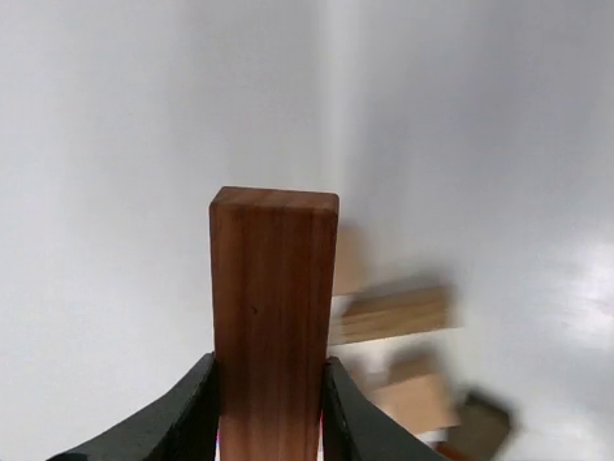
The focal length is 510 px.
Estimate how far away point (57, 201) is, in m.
0.34
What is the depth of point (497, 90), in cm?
24.5
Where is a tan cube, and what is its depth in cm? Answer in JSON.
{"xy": [414, 397], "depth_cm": 29.3}
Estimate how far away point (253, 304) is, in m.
0.13
